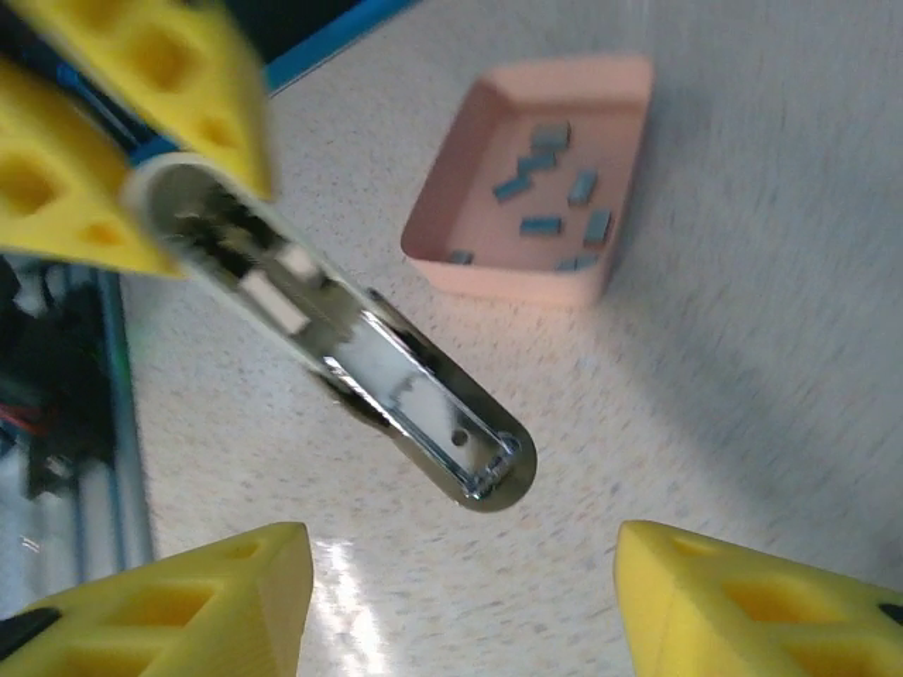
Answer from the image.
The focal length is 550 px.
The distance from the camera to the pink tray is 0.308 metres.
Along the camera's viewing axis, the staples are 0.363 metres out.
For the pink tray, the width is 0.130 metres.
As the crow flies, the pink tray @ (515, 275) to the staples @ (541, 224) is 0.072 metres.
